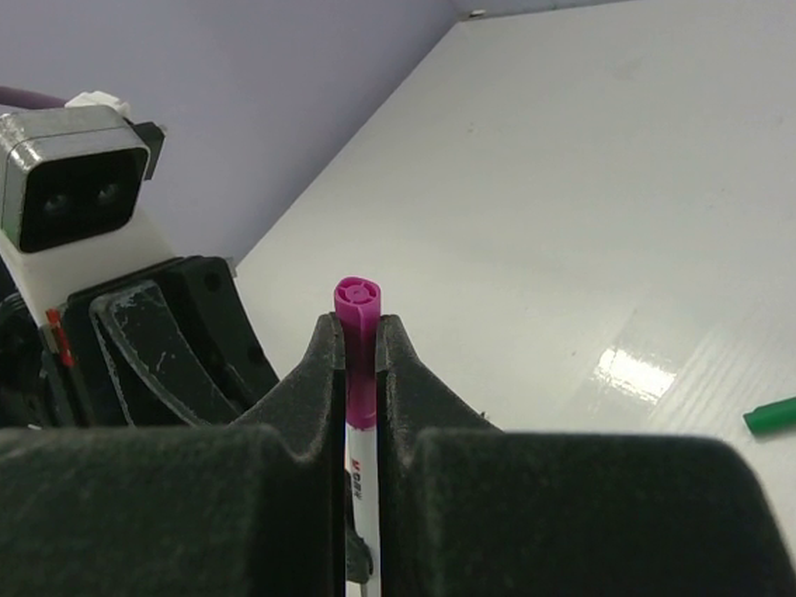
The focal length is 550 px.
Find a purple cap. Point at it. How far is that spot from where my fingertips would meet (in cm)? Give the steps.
Where the fingertips would meet: pixel (363, 327), depth ≈ 15.0 cm
Purple cap: pixel (355, 297), depth ≈ 13.8 cm
Forward = object depth − fingertip depth = 13.8 − 15.0 = -1.2 cm
Right of the fingertips ≈ -0.2 cm
Down from the fingertips ≈ -0.9 cm
Total distance = √(forward² + right² + down²) = √((-1.2)² + (-0.2)² + (-0.9)²) = 1.5 cm
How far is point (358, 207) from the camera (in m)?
0.69
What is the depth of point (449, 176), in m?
0.61
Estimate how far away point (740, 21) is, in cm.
48.9
